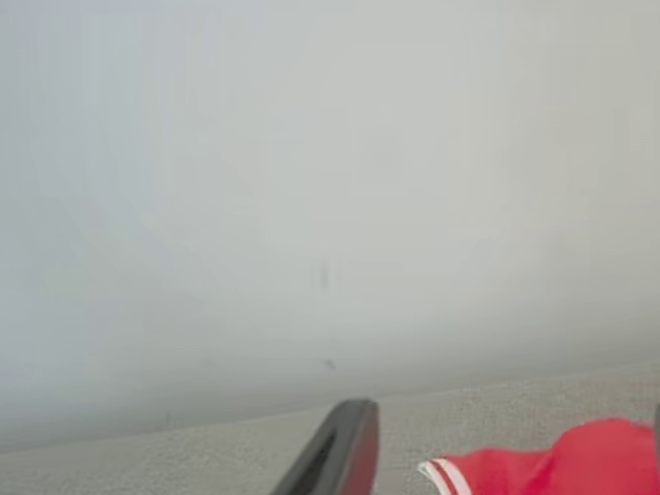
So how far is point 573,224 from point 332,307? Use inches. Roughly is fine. Around 8 inches
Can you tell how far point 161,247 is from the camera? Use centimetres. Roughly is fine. Around 54 centimetres
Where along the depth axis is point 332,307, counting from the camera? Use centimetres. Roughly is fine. Around 55 centimetres
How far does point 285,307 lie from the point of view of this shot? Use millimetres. Around 556 millimetres
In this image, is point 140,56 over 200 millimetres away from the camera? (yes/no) Yes
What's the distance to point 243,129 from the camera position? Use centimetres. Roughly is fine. Around 47 centimetres
